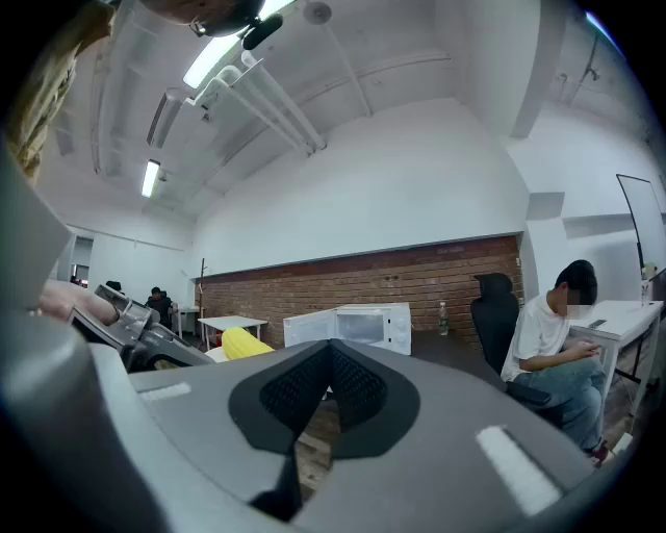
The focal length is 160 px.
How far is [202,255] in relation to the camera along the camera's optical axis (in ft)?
9.621

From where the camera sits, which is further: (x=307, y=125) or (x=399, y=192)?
(x=307, y=125)

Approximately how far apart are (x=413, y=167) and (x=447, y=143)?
0.432 m

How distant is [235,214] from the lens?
2350 millimetres

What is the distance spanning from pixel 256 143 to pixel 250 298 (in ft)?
7.367

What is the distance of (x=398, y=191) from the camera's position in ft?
3.885

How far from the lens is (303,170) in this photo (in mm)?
1729

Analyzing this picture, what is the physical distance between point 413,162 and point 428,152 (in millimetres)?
178

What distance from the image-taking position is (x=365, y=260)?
54.46 inches

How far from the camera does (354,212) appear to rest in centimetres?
134.9

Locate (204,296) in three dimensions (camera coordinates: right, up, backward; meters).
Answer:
(-2.926, -0.714, -2.940)

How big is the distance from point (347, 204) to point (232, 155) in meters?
2.094

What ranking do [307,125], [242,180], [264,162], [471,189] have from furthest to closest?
1. [242,180]
2. [264,162]
3. [307,125]
4. [471,189]

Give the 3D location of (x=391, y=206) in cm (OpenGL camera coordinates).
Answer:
(47.5, 47.5, -119.7)

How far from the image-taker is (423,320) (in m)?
1.103

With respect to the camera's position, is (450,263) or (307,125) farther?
(307,125)

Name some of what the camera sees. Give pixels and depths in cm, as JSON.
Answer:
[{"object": "microwave", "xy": [360, 326], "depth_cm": 92.3}]

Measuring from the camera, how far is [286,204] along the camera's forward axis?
176.8 centimetres
